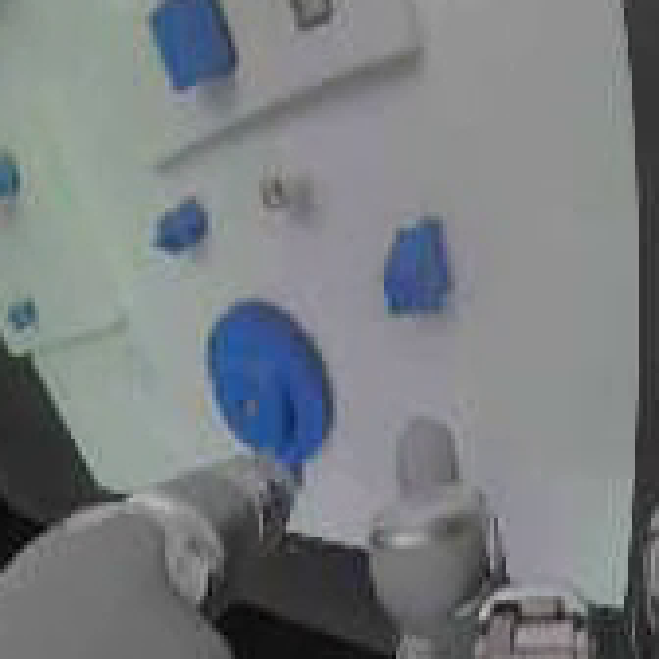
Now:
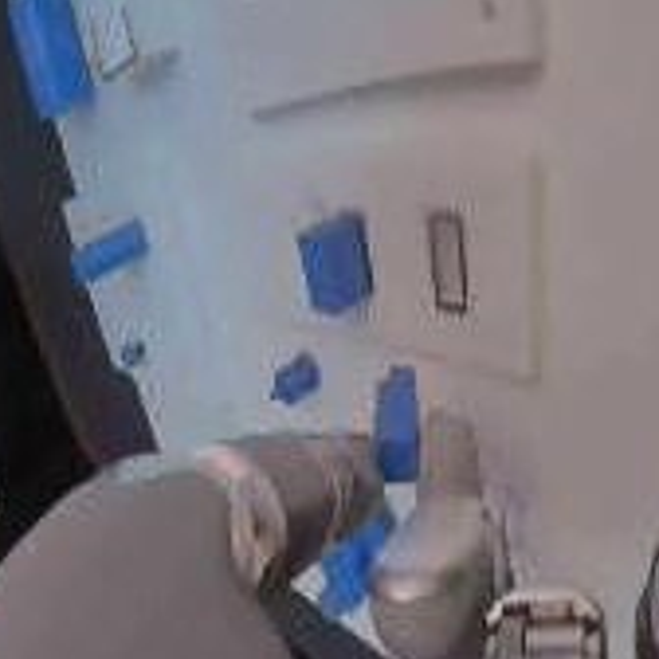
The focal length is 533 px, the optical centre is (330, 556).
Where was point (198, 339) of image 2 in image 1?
[83, 257]
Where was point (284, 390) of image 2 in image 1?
[168, 237]
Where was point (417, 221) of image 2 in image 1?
out of view
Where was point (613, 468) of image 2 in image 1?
[524, 114]
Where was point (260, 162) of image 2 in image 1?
[112, 6]
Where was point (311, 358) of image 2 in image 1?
[197, 203]
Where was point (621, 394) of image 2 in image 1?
[508, 21]
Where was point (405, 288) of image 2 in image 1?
[267, 29]
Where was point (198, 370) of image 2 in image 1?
[89, 296]
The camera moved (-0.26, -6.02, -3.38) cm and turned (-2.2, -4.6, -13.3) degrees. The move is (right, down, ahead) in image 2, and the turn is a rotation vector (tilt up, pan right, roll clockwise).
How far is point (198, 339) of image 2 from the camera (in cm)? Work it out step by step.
In image 1: (83, 257)
Lens distortion: too large to triangulate
Depth ≈ 27.5 cm
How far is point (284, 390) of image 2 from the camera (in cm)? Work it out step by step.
In image 1: (168, 237)
Lens distortion: too large to triangulate
Depth ≈ 21.7 cm
